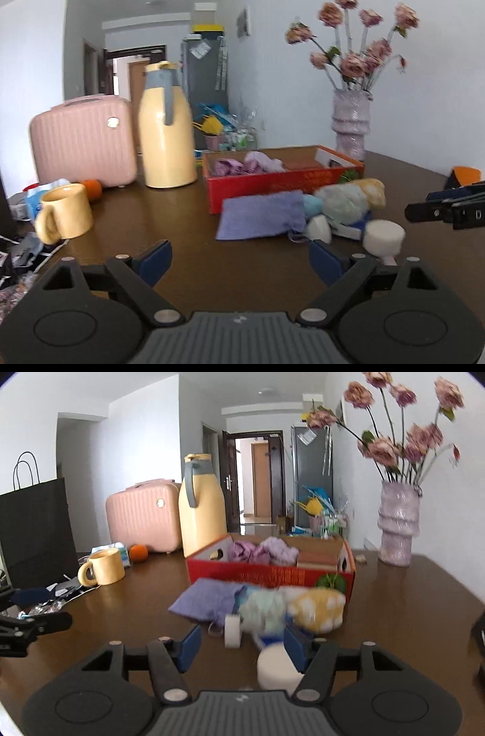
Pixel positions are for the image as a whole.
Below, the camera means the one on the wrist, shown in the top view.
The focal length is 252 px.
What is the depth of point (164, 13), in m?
3.55
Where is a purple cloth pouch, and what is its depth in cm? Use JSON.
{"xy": [260, 214], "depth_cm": 37.5}
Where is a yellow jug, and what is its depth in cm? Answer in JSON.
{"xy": [168, 127], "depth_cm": 55.0}
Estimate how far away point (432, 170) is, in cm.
66.3
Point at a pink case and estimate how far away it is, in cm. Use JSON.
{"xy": [81, 141], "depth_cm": 52.4}
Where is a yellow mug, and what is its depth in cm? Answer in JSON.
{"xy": [65, 216], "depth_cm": 34.8}
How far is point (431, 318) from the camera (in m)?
0.05
